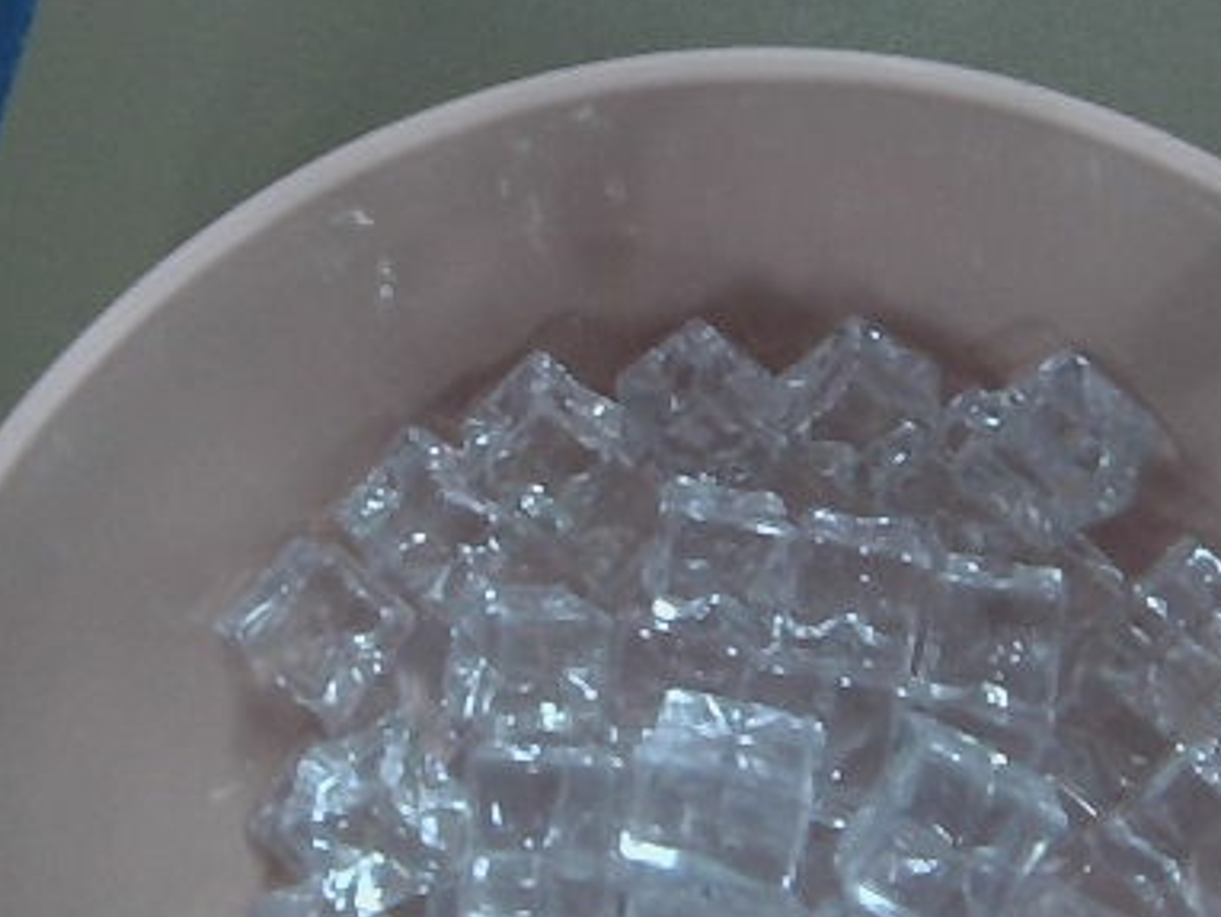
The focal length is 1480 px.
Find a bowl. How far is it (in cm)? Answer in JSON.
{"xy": [33, 867], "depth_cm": 18.5}
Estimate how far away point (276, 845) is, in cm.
21.4
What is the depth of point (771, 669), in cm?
20.9
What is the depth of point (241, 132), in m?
0.259
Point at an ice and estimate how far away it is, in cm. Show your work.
Position in the image: (957, 822)
Opposite edges: (874, 797), (1019, 879)
Span in pixels = sqrt((1019 - 874)^2 + (879 - 797)^2) = 167 px
Physical span: about 2.3 cm
Depth = focal length * physical span / span in pixels = 1480 * 2.3 / 167 = 20.4 cm
